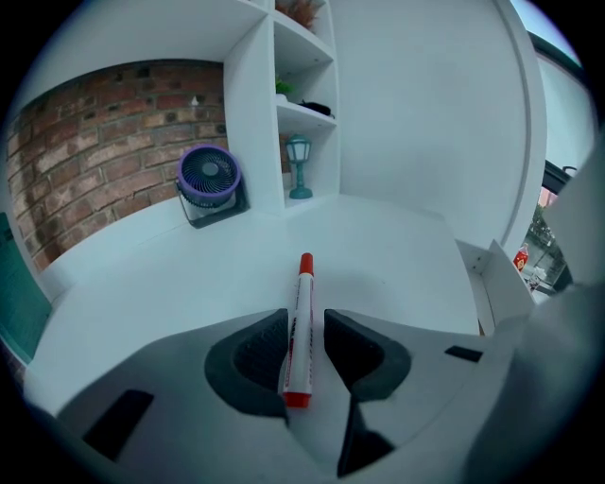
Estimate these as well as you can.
the marker at (303,293) depth estimate	12 cm
shallower of pixel (198,283) and pixel (178,199)	Pixel (198,283)
range to pixel (406,170)	46 cm
pixel (185,212) depth value	28 cm
pixel (193,271) observed depth	16 cm
pixel (286,129) depth estimate	43 cm
